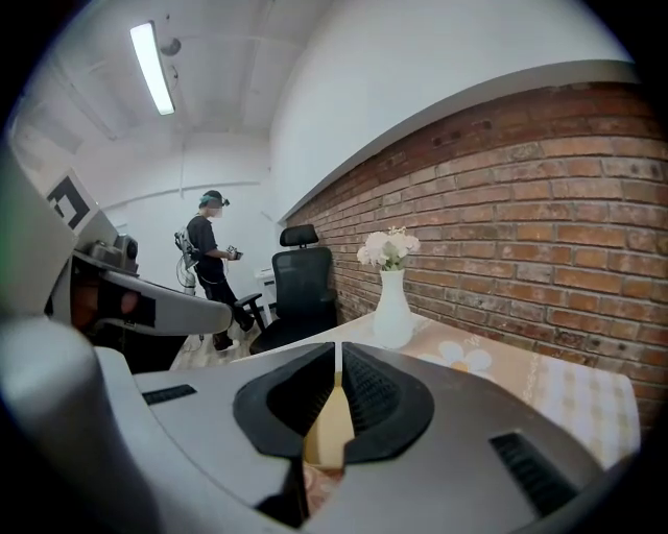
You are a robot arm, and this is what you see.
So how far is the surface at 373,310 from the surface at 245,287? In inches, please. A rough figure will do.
87 in
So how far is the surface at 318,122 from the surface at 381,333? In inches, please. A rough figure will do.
49 in
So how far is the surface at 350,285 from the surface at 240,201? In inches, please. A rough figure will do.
88 in
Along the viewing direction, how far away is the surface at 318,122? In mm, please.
835 mm
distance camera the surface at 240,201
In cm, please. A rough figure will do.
216 cm
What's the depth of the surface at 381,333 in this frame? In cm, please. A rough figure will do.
37 cm
